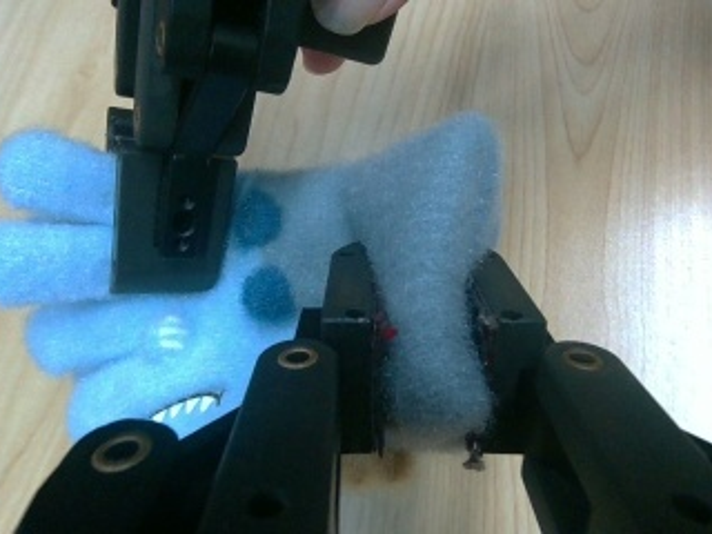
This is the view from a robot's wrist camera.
How far into the scene is the fuzzy blue glove at <232, 301>, counting from the camera?
(A) 12.5 cm (B) 26.4 cm
=> (A)
How far into the scene is pixel <481, 112>, counting from the camera?
(A) 20.7 cm (B) 43.3 cm (C) 90.7 cm
=> (A)
How far into the scene is pixel <670, 383>, counting from the camera?
(A) 8.4 cm (B) 4.7 cm (C) 15.1 cm
=> (C)
How far into the scene is pixel <552, 477>, counting from the camera?
(A) 4.0 cm (B) 11.2 cm (C) 2.4 cm (D) 6.7 cm
=> (D)
